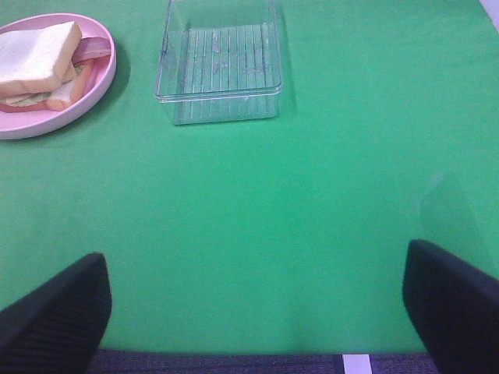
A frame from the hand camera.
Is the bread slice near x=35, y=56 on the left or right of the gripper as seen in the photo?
Left, that's it.
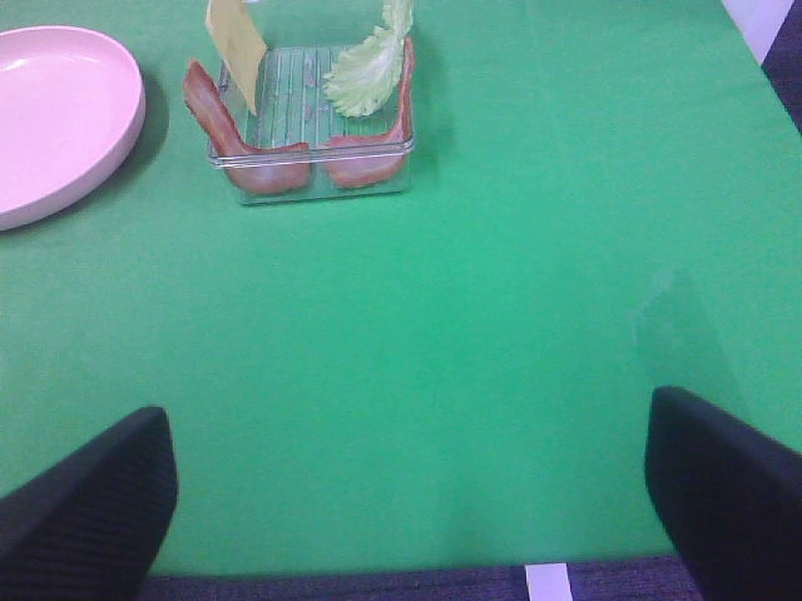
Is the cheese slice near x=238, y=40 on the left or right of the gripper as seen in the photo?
Left, that's it.
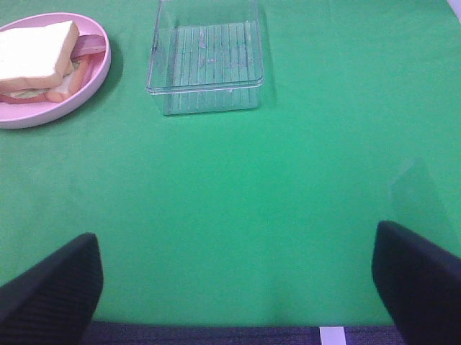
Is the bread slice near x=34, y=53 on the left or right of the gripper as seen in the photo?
Left, that's it.
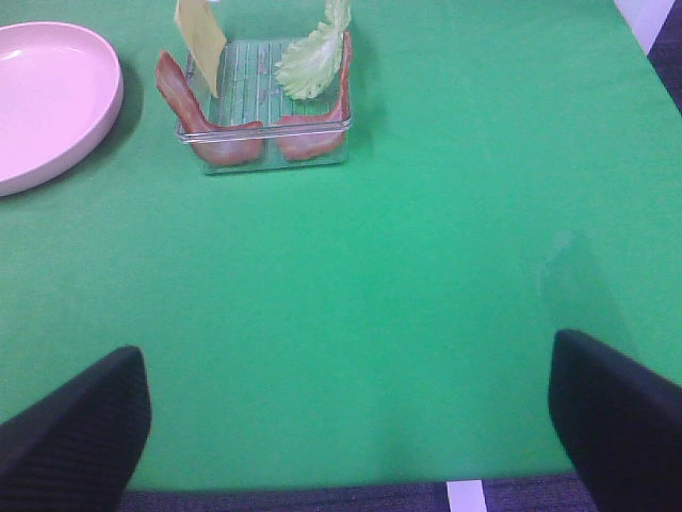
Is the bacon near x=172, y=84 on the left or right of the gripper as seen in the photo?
Left, that's it.
